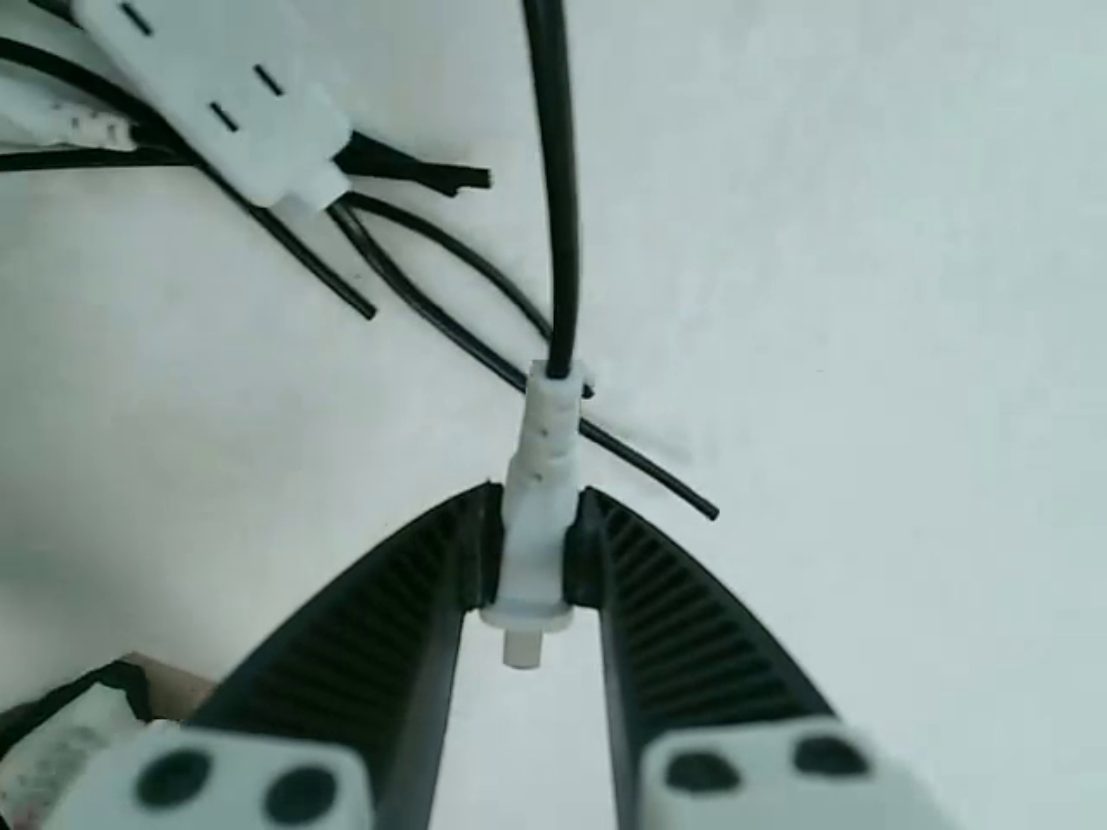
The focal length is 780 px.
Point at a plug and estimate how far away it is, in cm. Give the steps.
Position in the image: (528, 606)
Opposite edges: (523, 668), (541, 363)
Span in pixels = √((541 − 523)² + (668 − 363)²) = 306 px
Real span ≈ 5.3 cm
Depth = focal length × real span / span in pixels = 780 × 5.3 / 306 = 13.5 cm
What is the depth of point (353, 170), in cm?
18.9
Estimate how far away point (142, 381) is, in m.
0.213
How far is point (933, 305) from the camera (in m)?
0.210
